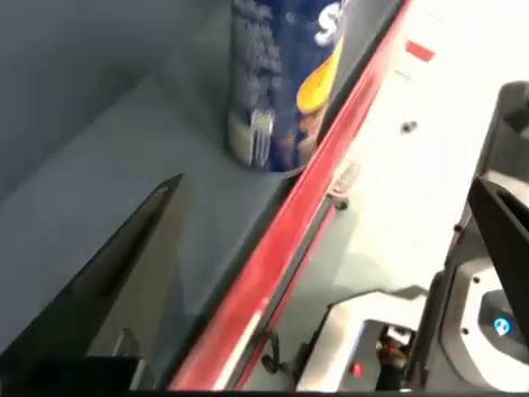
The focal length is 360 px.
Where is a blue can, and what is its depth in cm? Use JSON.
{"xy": [287, 31], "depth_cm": 16.6}
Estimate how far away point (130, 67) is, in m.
0.280
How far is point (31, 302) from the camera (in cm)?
19.6
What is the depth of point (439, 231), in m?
1.414
